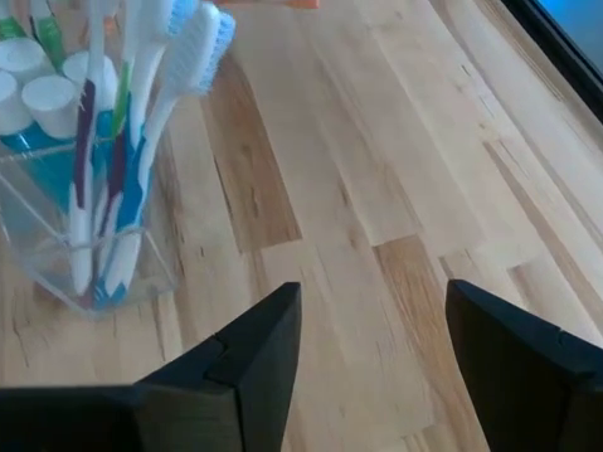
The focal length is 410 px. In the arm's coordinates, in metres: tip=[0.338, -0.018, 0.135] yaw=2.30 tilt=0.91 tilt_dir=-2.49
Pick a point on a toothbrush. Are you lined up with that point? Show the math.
Toothbrush: at (203, 40)
Spot straight below the gripper: (333, 390)
Gap right in the picture: about -0.057 m
Gap up in the picture: about 0.073 m
Picture right, in the arm's axes = (cos(yaw), sin(yaw)) = (cos(2.30), sin(2.30)) = (-0.666, 0.746)
Picture up, in the arm's axes = (-sin(yaw), cos(yaw)) = (-0.746, -0.666)
Move = gap right * picture right + gap up * picture up = -0.057 * (-0.666, 0.746) + 0.073 * (-0.746, -0.666) = (-0.016, -0.091) m
Goal = tip + move = (0.338, -0.018) + (-0.016, -0.091) = (0.322, -0.109) m
Length of the move = sqrt((-0.016)^2 + (-0.091)^2) = 0.092 m
Lined up (within 0.02 m)? 0.092 >= 0.02, so no
